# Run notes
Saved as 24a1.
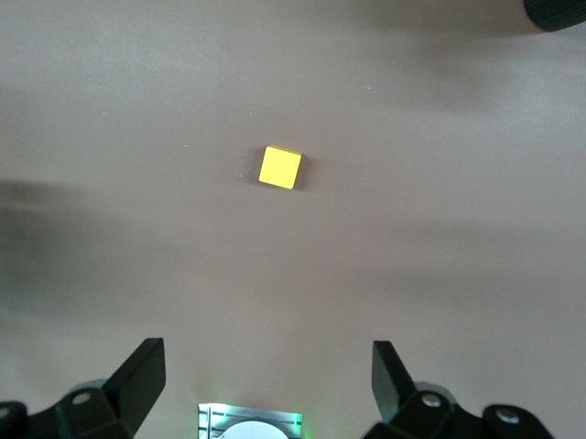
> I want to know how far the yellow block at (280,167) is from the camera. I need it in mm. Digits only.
495
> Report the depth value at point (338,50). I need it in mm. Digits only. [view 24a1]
495
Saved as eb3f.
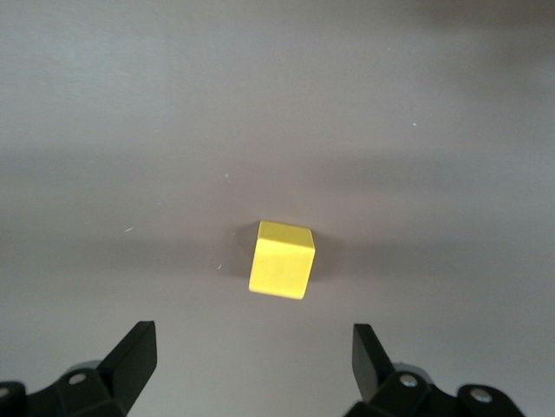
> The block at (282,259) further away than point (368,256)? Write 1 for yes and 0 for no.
0
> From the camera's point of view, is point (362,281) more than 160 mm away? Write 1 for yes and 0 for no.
1
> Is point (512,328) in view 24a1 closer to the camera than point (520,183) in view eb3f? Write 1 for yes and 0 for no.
0
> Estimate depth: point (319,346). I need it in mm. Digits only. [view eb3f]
366
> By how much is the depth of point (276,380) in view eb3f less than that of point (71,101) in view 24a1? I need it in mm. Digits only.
149
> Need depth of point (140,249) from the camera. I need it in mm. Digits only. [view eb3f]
333
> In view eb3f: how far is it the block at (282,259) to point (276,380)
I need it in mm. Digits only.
181
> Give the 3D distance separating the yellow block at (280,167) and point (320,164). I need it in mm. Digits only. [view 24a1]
73
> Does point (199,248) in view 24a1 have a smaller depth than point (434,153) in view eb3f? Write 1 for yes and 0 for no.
0
